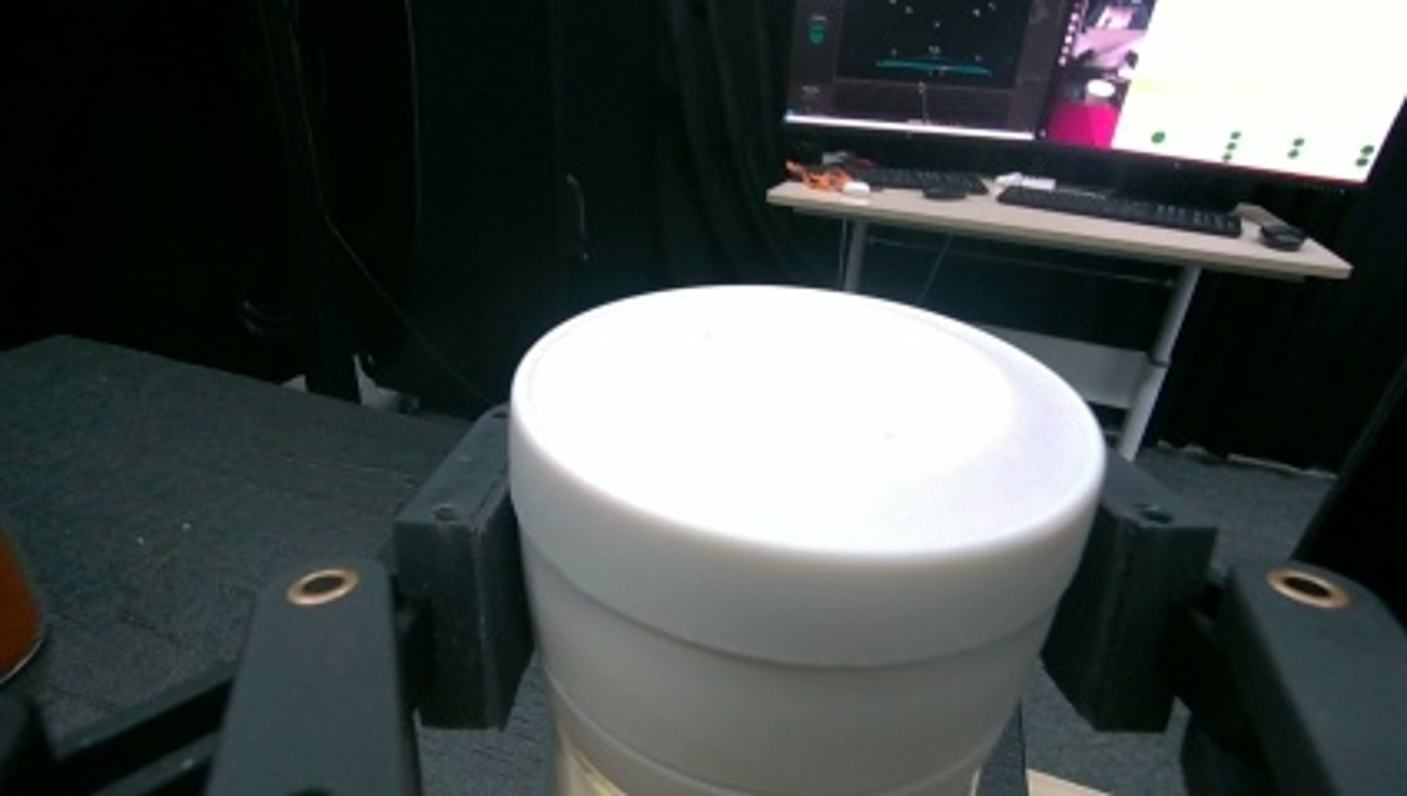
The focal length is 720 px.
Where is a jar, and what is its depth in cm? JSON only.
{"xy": [804, 535], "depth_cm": 5.8}
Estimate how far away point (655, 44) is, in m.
1.908
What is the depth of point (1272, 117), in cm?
131.5
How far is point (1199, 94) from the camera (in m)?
1.367
